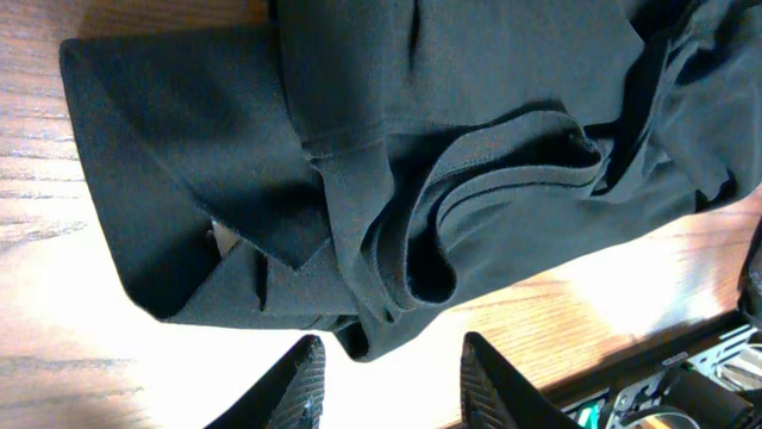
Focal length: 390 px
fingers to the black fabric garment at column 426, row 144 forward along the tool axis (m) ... 0.11
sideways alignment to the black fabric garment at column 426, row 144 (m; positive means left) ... -0.02
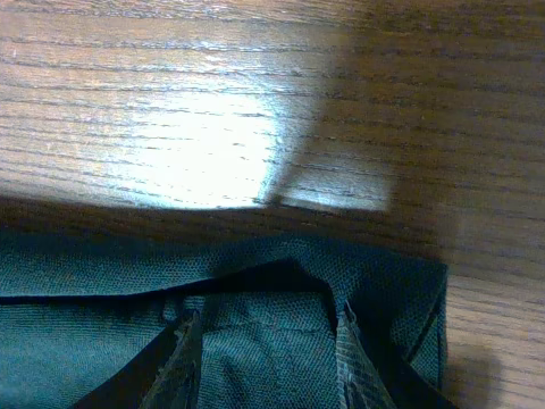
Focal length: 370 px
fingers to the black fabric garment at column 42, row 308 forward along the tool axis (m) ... 0.02
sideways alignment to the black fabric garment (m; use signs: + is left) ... 0.07
